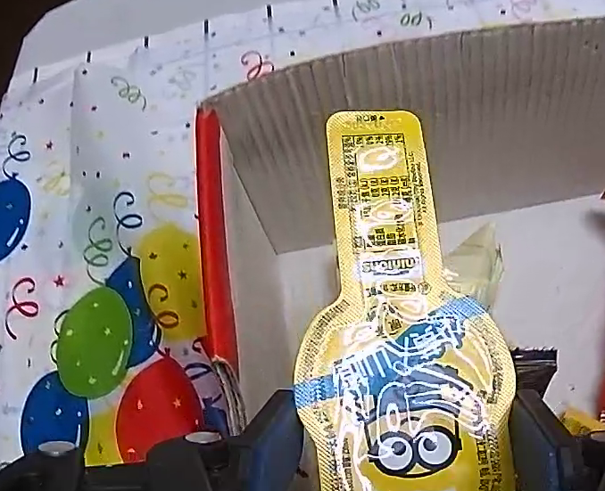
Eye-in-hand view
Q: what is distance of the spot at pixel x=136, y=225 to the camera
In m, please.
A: 0.314
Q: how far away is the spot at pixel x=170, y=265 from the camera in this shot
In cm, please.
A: 30.2
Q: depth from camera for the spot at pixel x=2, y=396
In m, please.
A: 0.299
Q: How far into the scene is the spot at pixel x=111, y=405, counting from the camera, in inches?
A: 11.2
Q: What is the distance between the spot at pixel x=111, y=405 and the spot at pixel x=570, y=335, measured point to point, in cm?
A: 20.1
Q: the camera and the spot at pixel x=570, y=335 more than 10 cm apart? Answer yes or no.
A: Yes
